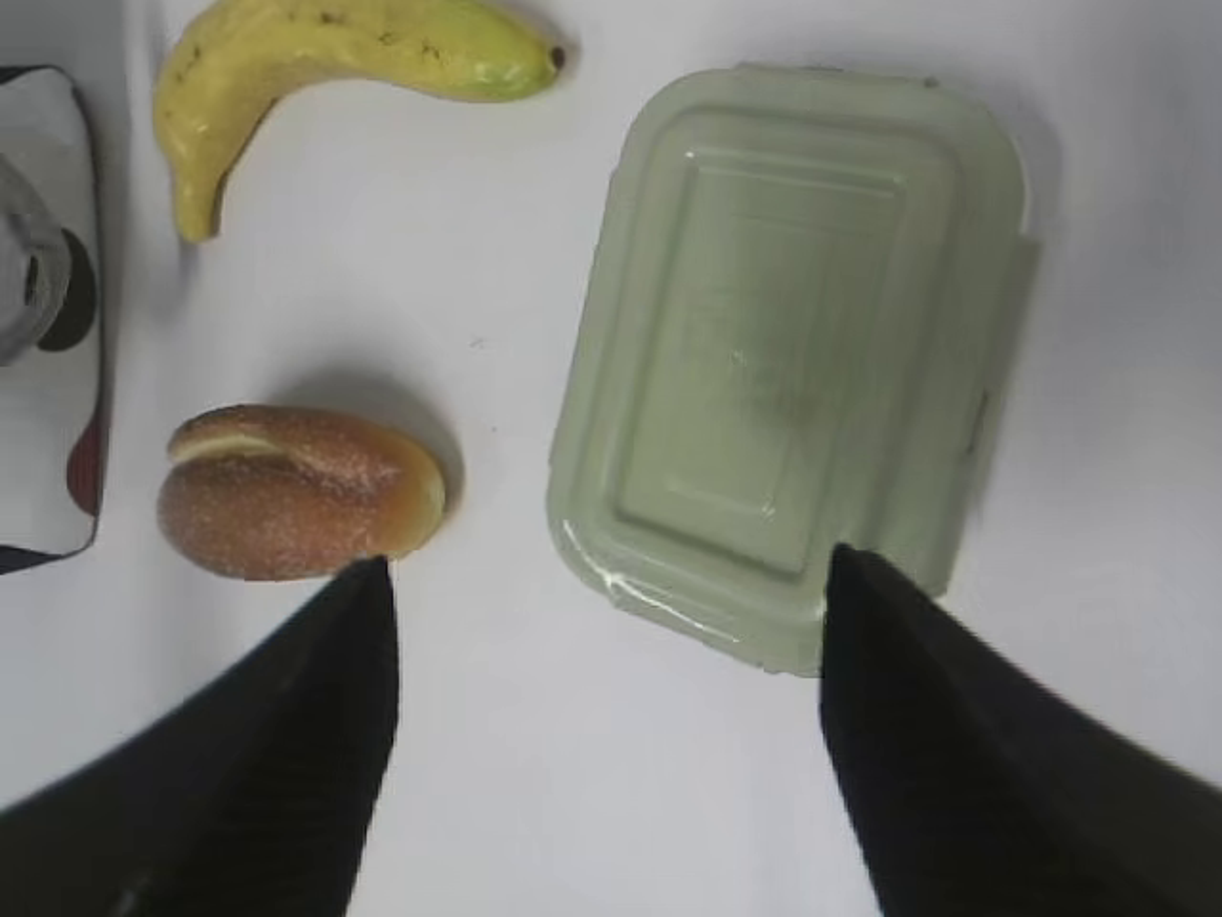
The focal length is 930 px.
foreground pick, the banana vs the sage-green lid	the sage-green lid
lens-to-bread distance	309 mm
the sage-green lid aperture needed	102 mm
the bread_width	57 mm
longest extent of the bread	99 mm
